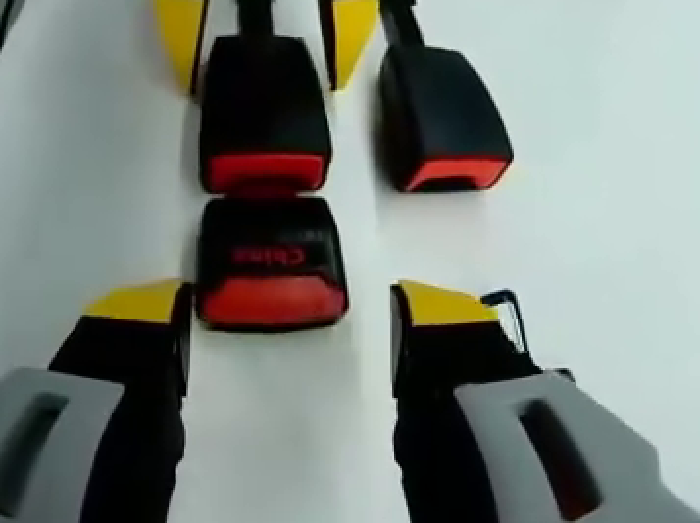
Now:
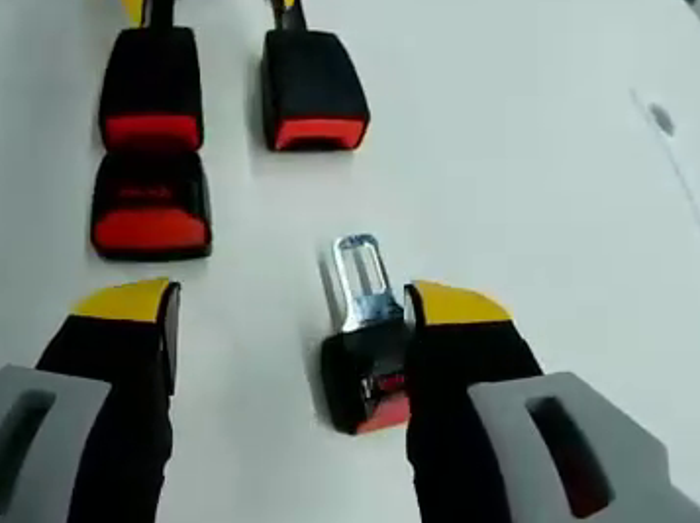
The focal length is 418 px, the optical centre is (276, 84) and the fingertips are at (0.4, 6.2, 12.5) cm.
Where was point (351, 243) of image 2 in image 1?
[492, 300]
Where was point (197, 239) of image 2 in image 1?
[332, 311]
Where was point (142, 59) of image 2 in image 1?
[243, 79]
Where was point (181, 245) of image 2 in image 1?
[314, 318]
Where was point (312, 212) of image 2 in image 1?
[445, 262]
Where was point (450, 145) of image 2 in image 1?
[573, 183]
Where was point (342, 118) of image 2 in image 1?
[485, 157]
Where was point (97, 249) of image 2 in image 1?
[207, 321]
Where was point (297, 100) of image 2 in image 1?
[436, 137]
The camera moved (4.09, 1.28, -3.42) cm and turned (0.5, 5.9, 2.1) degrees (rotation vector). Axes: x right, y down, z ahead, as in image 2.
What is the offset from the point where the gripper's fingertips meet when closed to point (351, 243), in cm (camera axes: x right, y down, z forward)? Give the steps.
Same point in image 1: (492, 300)
Lens distortion: too large to triangulate
Estimated depth ≈ 18.5 cm
Right of the camera ≈ 3.6 cm
Down from the camera ≈ 7.5 cm
Offset = (right, down, depth) - fingertips = (3.6, 7.5, 18.5) - (0.4, 6.2, 12.5) = (3.2, 1.3, 6.0) cm
If I closed now, would that point be between the fingertips? no
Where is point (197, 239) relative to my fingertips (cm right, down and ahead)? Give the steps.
Same point in image 1: (332, 311)
Lens distortion: too large to triangulate
Estimated depth ≈ 16.1 cm
Right of the camera ≈ -3.2 cm
Down from the camera ≈ 6.4 cm
Offset = (right, down, depth) - fingertips = (-3.2, 6.4, 16.1) - (0.4, 6.2, 12.5) = (-3.6, 0.2, 3.6) cm
If I closed now, would that point be between the fingertips? no
